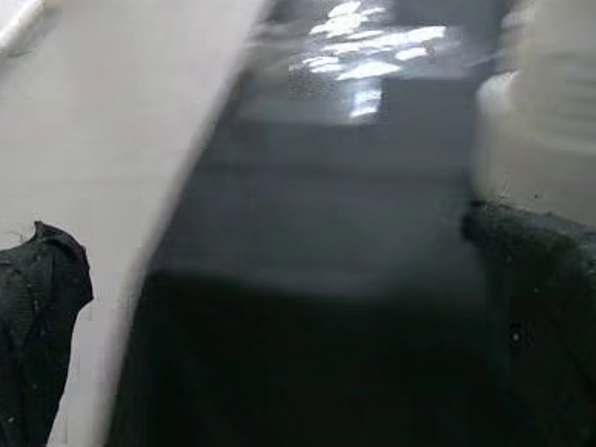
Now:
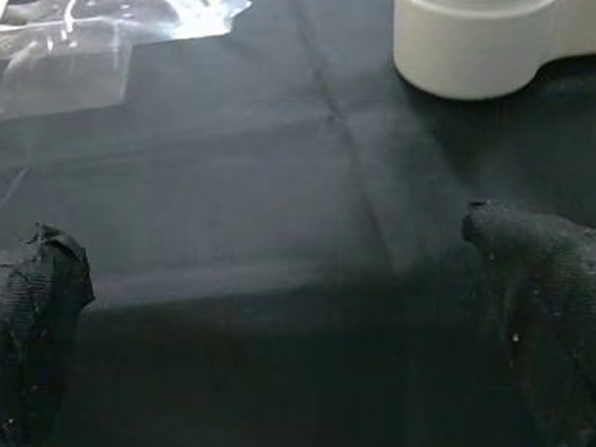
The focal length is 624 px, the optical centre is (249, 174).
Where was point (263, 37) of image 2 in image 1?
hidden
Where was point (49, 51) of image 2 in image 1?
[296, 68]
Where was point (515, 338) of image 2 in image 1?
on the gripper
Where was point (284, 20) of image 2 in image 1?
hidden
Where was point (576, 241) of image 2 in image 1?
on the gripper
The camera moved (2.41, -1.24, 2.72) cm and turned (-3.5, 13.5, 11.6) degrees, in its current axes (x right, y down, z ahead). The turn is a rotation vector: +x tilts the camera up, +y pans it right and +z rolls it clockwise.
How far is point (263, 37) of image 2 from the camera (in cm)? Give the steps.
Same point in image 1: hidden, so can't triangulate
Depth ~ 24.1 cm
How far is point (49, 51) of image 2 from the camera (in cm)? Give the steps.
Same point in image 1: (296, 68)
Lens distortion: small
Without the rotation = (296, 68) rotated by (3.5, -13.5, -11.6) degrees = (122, 34)
Parallax in x = 122 - 49 = 73 px
Pixels from centre = 122 - 249 = -127 px
Depth = (focal length * move right - pixels from centre * move ahead) / parallax = (624 * 2.41 - (-127) * 2.72) / 73 = (1503.84 - (-345.44)) / 73 = 1849.28 / 73 = 25.3 cm
